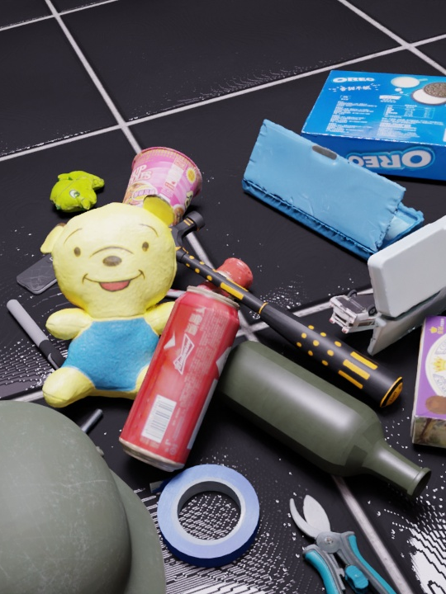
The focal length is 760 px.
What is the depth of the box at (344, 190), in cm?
94.2
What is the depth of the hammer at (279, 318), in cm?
80.7
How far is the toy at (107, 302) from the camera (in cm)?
79.6
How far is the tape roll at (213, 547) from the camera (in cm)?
68.1
